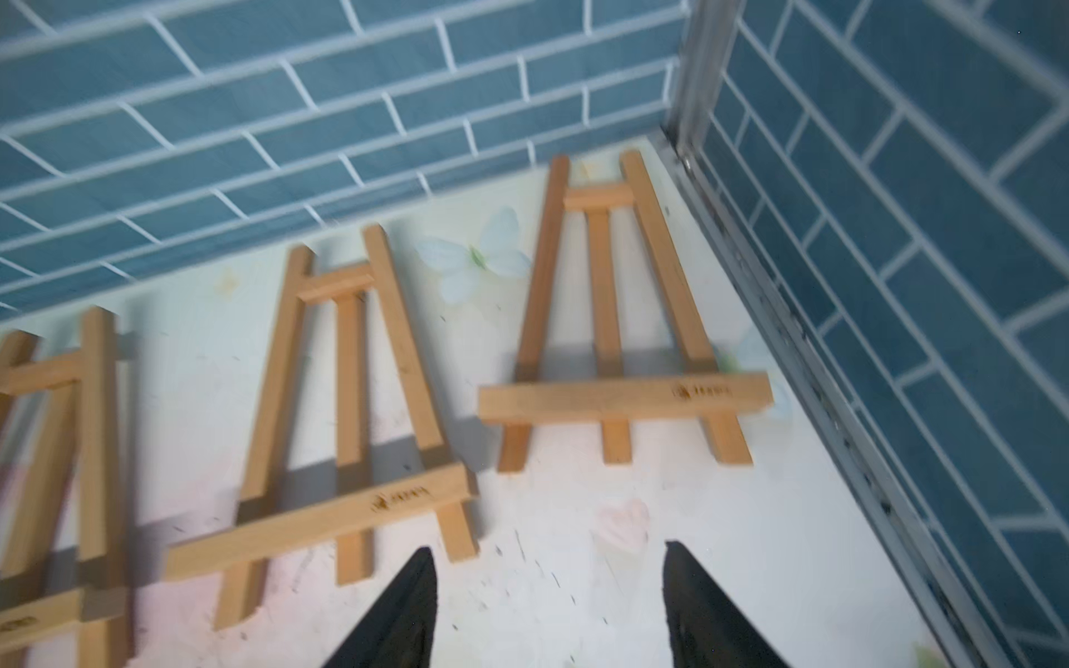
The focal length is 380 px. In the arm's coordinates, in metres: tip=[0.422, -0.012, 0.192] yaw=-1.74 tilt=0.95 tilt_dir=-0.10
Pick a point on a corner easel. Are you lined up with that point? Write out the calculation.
Corner easel: at (602, 278)
Going straight down, the gripper lands at: (566, 556)
Gap right in the image ≈ 0.039 m
Gap up in the image ≈ 0.205 m
Image right, in the arm's axes = (cos(yaw), sin(yaw)) = (cos(-1.74), sin(-1.74)) = (-0.168, -0.986)
Image up, in the arm's axes = (-sin(yaw), cos(yaw)) = (0.986, -0.168)
Move = gap right × image right + gap up × image up = 0.039 × (-0.168, -0.986) + 0.205 × (0.986, -0.168) = (0.196, -0.073) m
New position = tip + move = (0.422, -0.012) + (0.196, -0.073) = (0.618, -0.085) m
Length of the move = √(0.196² + (-0.073)²) = 0.209 m
Lined up (within 0.02 m)? 0.209 ≥ 0.02, so no
